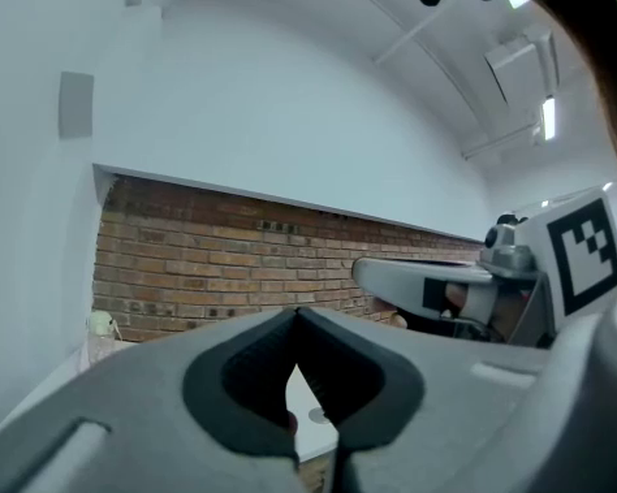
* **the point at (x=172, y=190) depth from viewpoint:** 71.2 cm
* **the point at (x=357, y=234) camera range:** 125.7 cm
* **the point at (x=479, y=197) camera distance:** 283.6 cm
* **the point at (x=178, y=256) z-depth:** 72.6 cm
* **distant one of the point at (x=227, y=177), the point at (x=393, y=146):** the point at (x=393, y=146)
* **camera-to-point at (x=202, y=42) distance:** 60.0 cm
